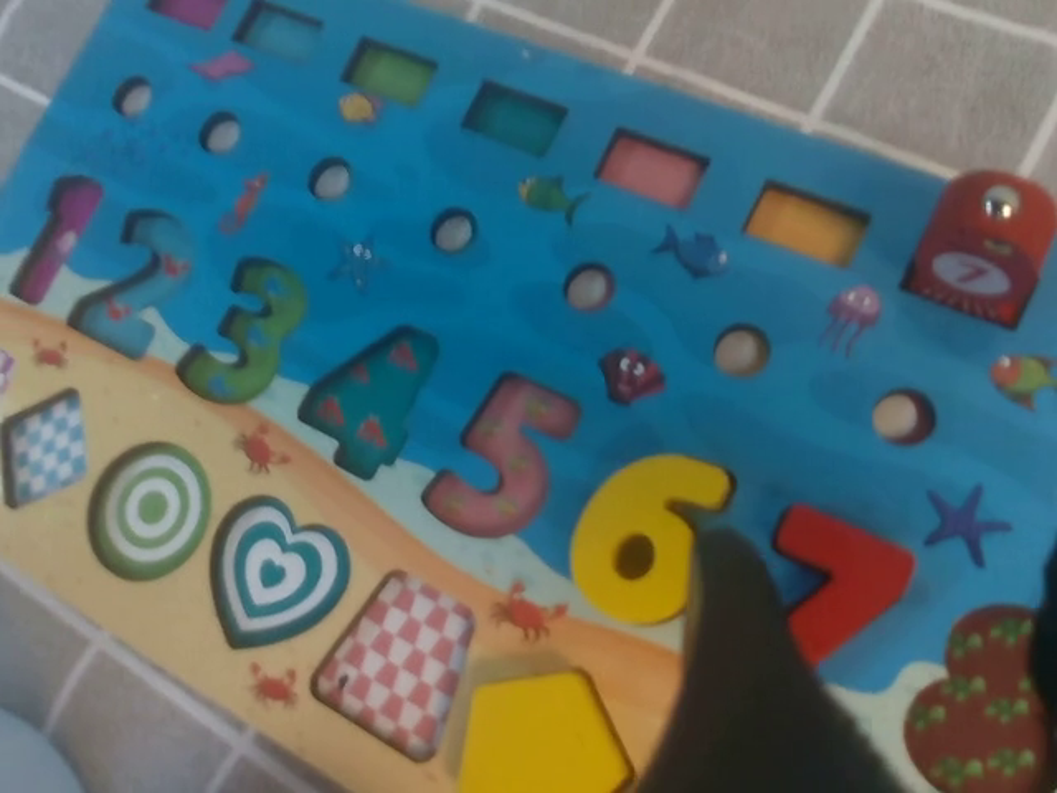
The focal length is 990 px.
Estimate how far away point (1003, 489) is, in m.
0.207
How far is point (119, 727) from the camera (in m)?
0.249
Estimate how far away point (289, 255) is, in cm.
26.3
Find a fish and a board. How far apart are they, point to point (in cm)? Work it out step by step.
Fish: at (540, 194), depth ≈ 24.8 cm
Board: at (408, 314), depth ≈ 25.0 cm
Difference across the image ≈ 4.5 cm
Depth difference = 25.0 - 24.8 = 0.2 cm
Distance = √(difference across the image² + depth difference²) = √(4.5² + 0.2²) = 4.5 cm
